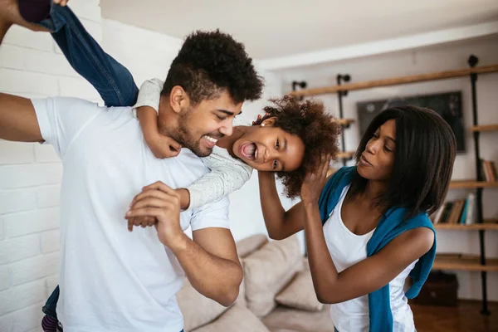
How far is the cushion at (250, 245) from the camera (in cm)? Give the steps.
Edge pixels: (237, 251), (266, 236)
Physical size ≈ 32.7 cm
Apparent size = sqrt((266 - 237)^2 + (251 - 236)^2) = 33 px
Focal length ≈ 420 px
Depth = focal length * physical size / apparent size = 420 * 32.7 / 33 = 416.2 cm
